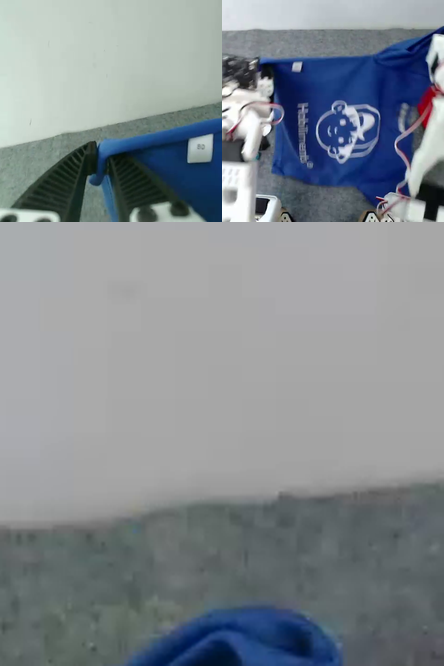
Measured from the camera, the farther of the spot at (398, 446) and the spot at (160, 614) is the spot at (398, 446).
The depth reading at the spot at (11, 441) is 47cm.
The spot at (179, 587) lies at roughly 44cm from the camera.
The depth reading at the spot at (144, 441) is 48cm.
